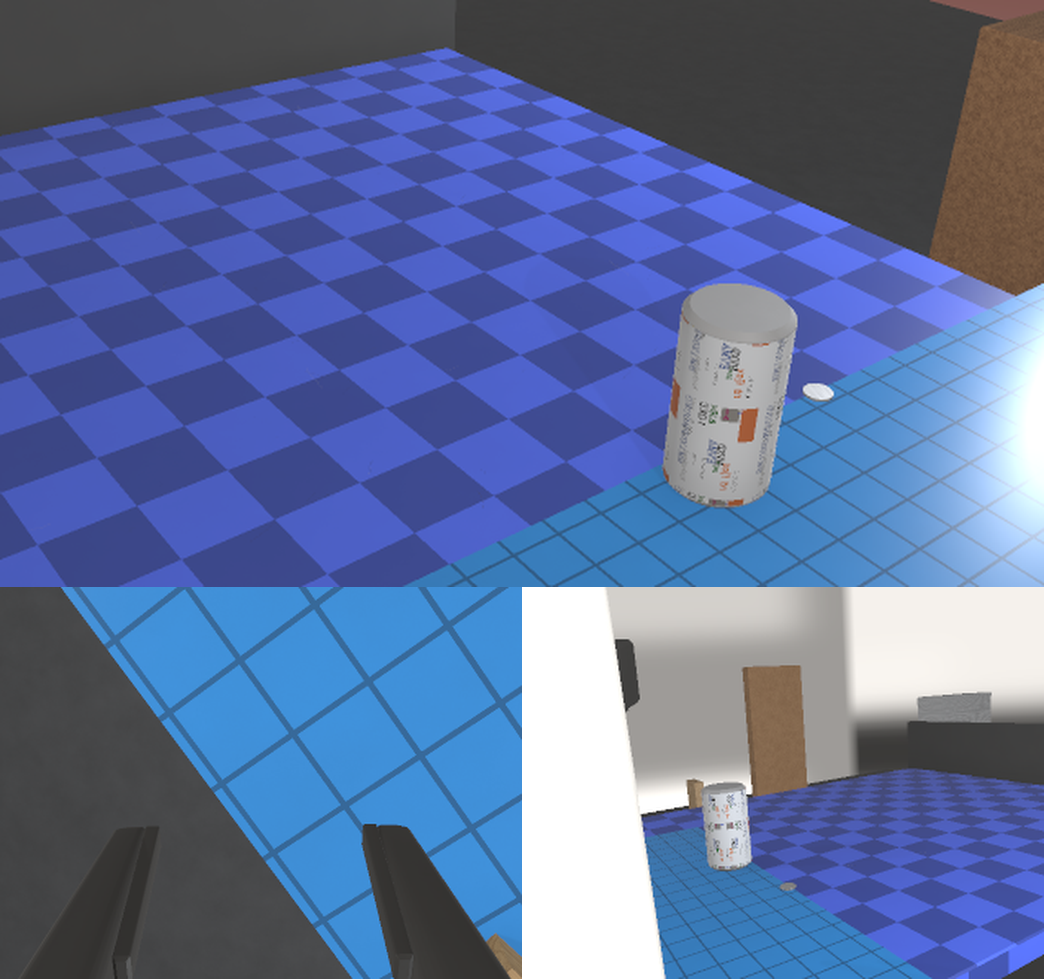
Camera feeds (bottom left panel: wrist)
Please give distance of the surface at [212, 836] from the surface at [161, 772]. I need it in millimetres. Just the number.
141

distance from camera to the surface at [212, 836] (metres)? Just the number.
1.283

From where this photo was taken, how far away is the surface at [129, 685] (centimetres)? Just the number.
123.2

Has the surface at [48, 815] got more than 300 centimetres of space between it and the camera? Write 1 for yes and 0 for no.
0

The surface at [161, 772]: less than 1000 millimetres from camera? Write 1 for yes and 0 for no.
0

